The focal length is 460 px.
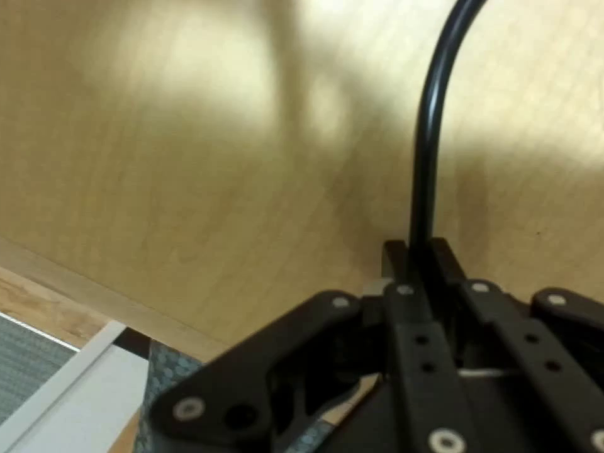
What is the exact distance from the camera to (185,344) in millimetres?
209

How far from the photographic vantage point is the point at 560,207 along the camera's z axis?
0.524ft

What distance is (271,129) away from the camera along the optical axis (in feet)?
0.558

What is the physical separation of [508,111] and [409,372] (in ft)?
0.349

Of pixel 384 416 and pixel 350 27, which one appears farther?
pixel 350 27

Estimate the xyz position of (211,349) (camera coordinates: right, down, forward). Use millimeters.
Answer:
(-40, 55, 208)

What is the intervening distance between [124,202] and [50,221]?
0.036m

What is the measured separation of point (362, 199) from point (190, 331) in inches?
3.81

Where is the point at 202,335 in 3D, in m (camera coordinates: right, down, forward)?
(-0.043, 0.048, 0.206)

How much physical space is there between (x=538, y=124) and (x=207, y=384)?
13.3 centimetres

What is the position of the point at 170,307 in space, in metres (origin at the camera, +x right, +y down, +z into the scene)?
(-0.056, 0.035, 0.204)

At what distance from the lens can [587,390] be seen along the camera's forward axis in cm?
7.8

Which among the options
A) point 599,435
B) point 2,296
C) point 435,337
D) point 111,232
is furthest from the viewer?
point 2,296

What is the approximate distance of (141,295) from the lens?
0.205m

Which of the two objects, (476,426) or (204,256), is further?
(204,256)

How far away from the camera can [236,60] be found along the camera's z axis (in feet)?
0.539

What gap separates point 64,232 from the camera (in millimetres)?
201

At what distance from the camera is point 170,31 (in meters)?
0.166

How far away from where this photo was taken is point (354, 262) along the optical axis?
0.595ft

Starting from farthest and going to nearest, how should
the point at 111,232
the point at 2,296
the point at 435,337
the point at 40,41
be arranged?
the point at 2,296 → the point at 111,232 → the point at 40,41 → the point at 435,337

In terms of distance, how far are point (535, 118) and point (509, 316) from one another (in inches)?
3.13

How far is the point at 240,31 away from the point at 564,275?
0.485ft

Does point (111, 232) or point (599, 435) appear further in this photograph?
point (111, 232)
